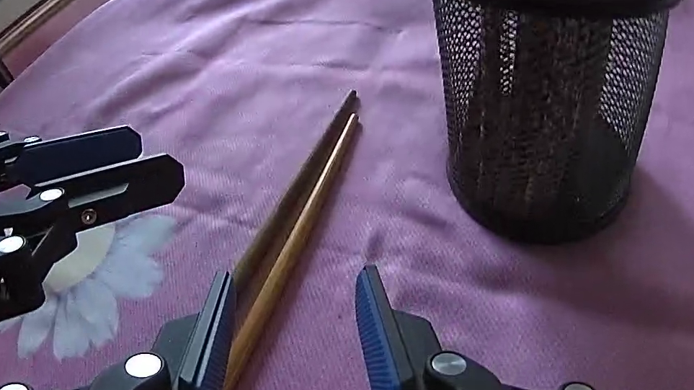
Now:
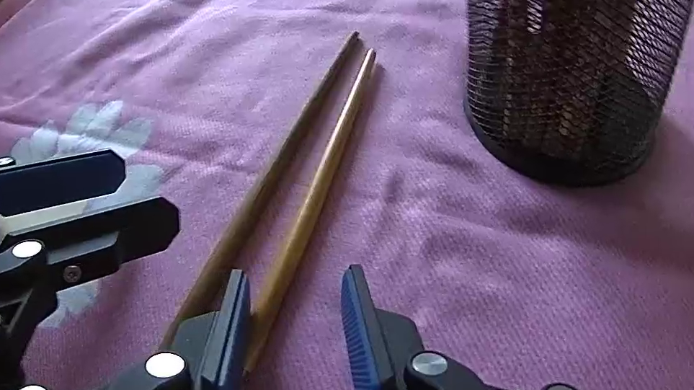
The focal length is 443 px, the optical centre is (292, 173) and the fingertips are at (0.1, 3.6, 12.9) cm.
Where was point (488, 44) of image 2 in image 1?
[464, 113]
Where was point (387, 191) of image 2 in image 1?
[368, 248]
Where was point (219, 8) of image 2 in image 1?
[231, 61]
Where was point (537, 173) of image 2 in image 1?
[507, 232]
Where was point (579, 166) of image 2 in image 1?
[546, 226]
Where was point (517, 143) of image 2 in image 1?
[488, 206]
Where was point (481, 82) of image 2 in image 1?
[458, 147]
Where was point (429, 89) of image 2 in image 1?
[415, 150]
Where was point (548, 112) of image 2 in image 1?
[515, 178]
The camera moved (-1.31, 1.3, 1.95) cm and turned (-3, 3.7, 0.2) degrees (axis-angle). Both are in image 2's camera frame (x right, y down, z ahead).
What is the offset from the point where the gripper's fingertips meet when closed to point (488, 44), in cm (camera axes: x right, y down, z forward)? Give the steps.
Same point in image 1: (464, 113)
Lens distortion: too large to triangulate
Estimated depth ≈ 11.9 cm
Right of the camera ≈ 5.8 cm
Down from the camera ≈ -3.9 cm
Offset = (right, down, depth) - fingertips = (5.8, -3.9, 11.9) - (0.1, 3.6, 12.9) = (5.7, -7.5, -1.0) cm
If I closed now, would that point be between the fingertips? no
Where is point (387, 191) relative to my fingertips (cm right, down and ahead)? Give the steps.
Same point in image 1: (368, 248)
Lens distortion: small
Corrected for the turn = (368, 248) rotated by (3, -3.7, -0.2) degrees = (339, 224)
Disparity in x = 339 - 387 = -48 px
Pixels from centre = 339 - 292 = 47 px
Depth = (focal length · move right - pixels from centre · move ahead) / disparity = (443 · (-1.31) - 47 · 1.95) / (-48) = (-580.33 - 91.65) / (-48) = -671.98 / (-48) = 14.0 cm
Right of the camera = (x - centre x) · depth / focal length = (387 - 292) · 14.0 / 443 = 3.0 cm
Down from the camera = (y - centre y) · depth / focal length = (191 - 173) · 14.0 / 443 = 0.6 cm
Offset = (right, down, depth) - fingertips = (3.0, 0.6, 14.0) - (0.1, 3.6, 12.9) = (2.9, -3.0, 1.1) cm
If I closed now, would that point be between the fingertips? no
